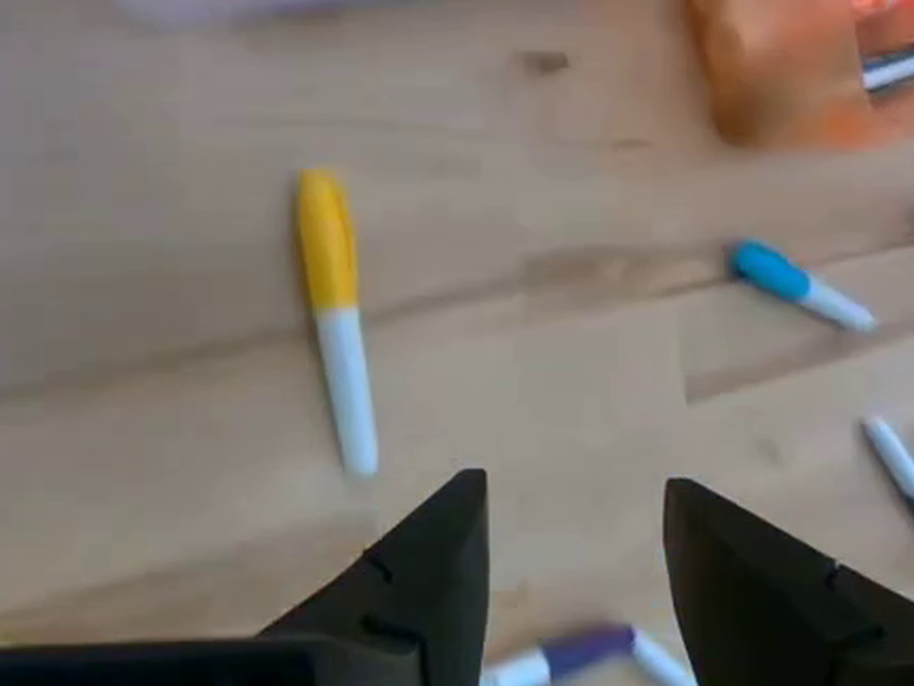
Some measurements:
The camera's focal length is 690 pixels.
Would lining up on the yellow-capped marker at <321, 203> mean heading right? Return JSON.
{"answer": false}

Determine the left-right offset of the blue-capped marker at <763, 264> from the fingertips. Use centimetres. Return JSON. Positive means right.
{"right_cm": 8.3}

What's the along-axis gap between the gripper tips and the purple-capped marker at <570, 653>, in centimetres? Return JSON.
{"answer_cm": 10.2}

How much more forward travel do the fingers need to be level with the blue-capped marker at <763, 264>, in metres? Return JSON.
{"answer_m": 0.172}

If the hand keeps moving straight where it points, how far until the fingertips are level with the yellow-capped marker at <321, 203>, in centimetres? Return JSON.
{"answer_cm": 9.5}

